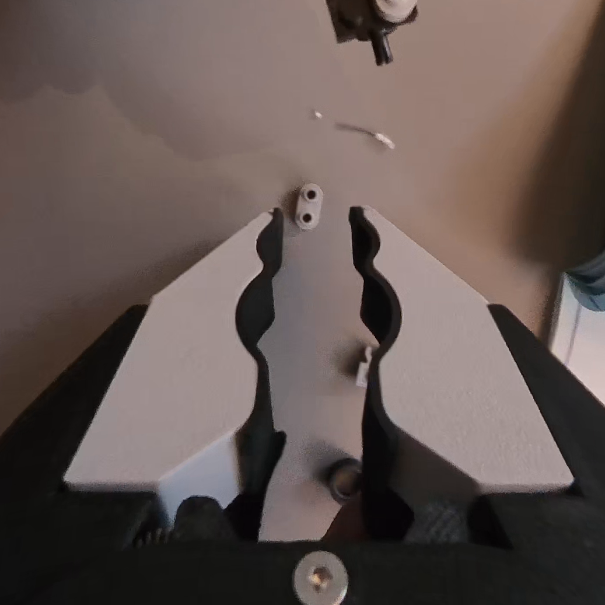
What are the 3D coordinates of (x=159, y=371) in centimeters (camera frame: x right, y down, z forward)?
(-2.4, 1.1, 8.2)

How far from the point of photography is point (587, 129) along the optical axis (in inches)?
6.31

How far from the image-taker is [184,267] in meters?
0.16

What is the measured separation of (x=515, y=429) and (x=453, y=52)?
139 mm

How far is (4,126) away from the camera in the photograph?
0.515 feet

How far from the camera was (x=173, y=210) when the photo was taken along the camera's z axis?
16.2 centimetres

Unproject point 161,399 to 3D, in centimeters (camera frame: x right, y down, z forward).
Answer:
(-2.2, 1.5, 7.8)

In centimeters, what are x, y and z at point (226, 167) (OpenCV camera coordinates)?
(-2.6, -4.8, 16.0)

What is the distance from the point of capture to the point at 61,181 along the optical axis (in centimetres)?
16.0

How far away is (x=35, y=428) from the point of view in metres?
0.07

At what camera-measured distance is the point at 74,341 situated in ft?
0.55

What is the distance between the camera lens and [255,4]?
154 millimetres

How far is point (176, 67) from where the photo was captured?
156 mm
